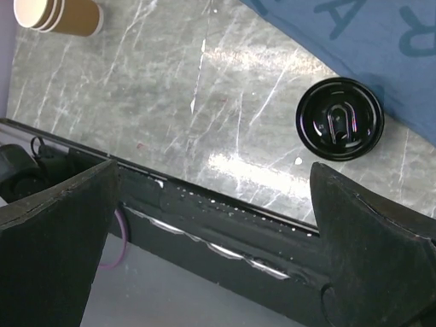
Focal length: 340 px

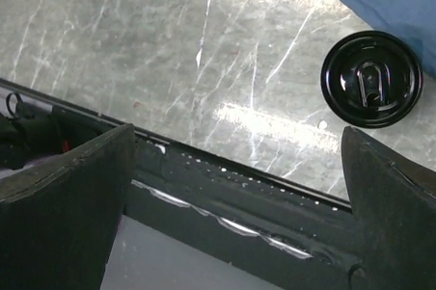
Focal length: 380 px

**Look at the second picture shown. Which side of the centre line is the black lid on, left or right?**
Right.

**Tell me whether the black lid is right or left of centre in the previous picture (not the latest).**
Right.

